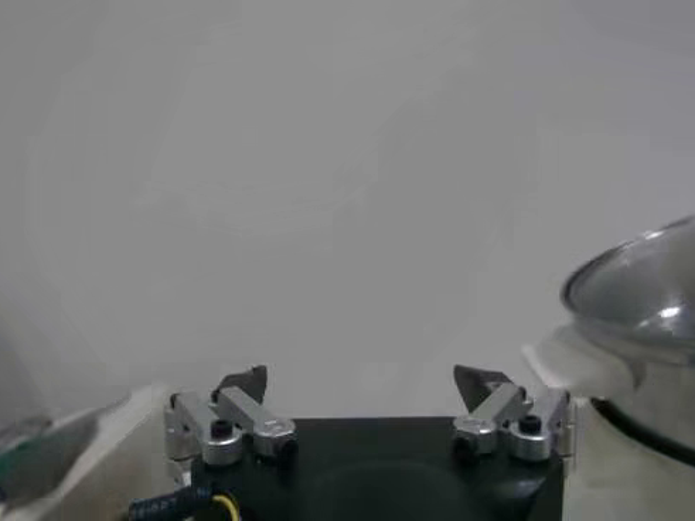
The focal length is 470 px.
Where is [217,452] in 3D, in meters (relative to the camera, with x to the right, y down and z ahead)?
(-0.043, 0.062, 0.149)

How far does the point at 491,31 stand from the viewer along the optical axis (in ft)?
1.900

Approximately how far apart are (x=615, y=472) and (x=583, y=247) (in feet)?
1.240

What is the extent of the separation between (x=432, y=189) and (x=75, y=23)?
543 mm

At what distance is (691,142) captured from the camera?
57.0 centimetres

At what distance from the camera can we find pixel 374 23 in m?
0.593

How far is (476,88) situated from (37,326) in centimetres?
71.9

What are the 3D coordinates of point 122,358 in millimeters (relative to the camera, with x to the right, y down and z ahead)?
(-339, 148, 687)

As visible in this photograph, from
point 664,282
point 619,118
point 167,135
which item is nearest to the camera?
point 664,282

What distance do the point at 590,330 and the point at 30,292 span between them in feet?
2.454

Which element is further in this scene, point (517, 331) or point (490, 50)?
point (517, 331)

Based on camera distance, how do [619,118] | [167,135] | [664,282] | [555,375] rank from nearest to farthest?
[555,375] < [664,282] < [619,118] < [167,135]

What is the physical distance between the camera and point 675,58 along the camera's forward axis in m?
0.561

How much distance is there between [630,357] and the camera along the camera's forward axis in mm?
260

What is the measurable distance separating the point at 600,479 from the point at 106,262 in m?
0.652

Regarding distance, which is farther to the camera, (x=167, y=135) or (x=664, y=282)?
(x=167, y=135)

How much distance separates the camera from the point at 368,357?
0.648 meters

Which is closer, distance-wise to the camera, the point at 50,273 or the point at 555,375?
the point at 555,375

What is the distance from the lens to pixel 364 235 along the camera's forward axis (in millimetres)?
628

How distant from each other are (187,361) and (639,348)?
1.927 ft

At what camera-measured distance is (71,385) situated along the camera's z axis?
0.700m

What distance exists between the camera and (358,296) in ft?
2.096

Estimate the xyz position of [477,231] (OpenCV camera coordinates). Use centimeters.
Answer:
(16.9, -3.8, 61.1)
